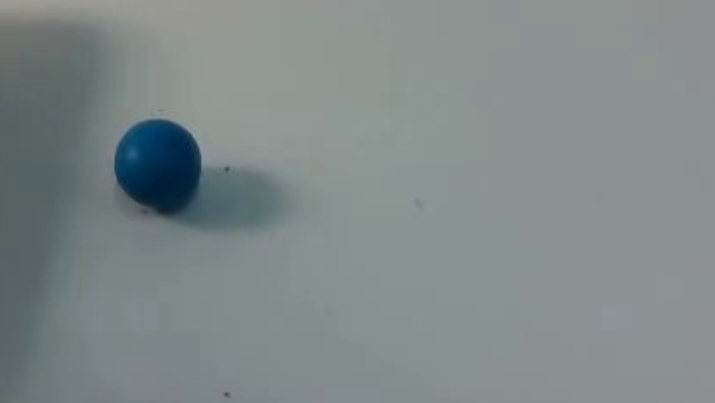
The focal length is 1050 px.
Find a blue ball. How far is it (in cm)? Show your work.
Pixel: (158, 151)
Edge pixels: (144, 206), (172, 122)
Span in the image = sqrt((172 - 144)^2 + (206 - 122)^2) = 89 px
Real span: about 4.3 cm
Depth = focal length * real span / span in the image = 1050 * 4.3 / 89 = 50.7 cm
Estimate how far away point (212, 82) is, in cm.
59.6
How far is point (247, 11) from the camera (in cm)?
63.8
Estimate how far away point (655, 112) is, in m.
0.562
